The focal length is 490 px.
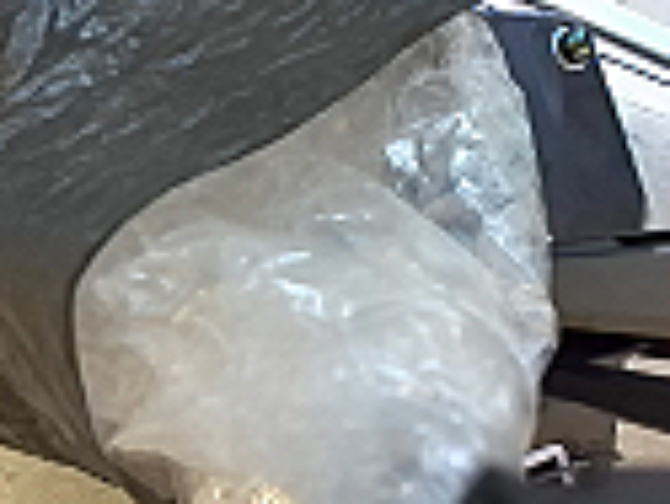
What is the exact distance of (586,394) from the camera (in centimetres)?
22.0

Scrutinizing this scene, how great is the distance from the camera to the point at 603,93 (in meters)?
0.584

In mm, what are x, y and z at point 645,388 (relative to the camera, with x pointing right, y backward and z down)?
(127, -199, 56)

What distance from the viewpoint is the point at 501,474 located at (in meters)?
0.101

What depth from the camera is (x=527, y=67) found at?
0.549 meters

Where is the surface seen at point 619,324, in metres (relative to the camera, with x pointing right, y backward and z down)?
(0.123, -0.210, 0.031)

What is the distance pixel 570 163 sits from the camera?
0.550 metres

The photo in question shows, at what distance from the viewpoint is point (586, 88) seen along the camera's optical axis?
1.914ft

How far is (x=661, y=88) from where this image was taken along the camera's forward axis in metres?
1.055

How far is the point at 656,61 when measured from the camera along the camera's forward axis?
3.442ft
